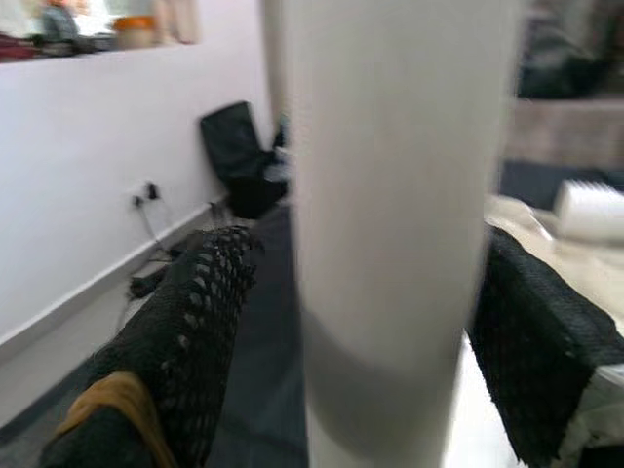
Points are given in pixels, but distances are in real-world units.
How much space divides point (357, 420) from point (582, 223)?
39.3 cm

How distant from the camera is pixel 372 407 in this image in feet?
0.261

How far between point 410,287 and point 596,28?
3.568ft

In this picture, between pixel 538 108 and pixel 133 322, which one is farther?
pixel 538 108

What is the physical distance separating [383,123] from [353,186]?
1.1 cm

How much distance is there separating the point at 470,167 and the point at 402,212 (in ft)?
0.041

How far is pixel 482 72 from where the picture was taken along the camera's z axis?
0.057 meters

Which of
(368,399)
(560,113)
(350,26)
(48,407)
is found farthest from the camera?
(560,113)

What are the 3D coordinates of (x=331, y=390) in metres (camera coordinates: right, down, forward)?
(0.004, 0.032, 0.080)

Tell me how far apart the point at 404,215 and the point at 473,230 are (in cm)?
1.3

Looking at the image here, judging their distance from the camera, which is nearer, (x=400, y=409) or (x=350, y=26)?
(x=350, y=26)

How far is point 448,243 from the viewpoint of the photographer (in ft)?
0.210

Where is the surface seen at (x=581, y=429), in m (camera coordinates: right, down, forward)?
(0.038, 0.028, 0.056)

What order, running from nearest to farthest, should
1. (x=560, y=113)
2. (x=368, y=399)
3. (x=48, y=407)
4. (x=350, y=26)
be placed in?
(x=350, y=26) < (x=368, y=399) < (x=48, y=407) < (x=560, y=113)

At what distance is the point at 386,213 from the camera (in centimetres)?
6.3

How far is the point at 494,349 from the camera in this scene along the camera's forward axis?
2.84 inches

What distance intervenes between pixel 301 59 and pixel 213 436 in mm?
63

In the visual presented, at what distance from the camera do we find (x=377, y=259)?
67mm

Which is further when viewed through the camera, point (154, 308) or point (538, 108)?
point (538, 108)

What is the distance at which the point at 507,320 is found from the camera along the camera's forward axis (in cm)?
6.9

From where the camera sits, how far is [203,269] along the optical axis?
0.245 ft

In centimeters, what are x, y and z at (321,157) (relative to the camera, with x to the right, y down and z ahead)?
(0.2, -1.2, 6.6)

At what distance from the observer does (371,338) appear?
7.3 centimetres
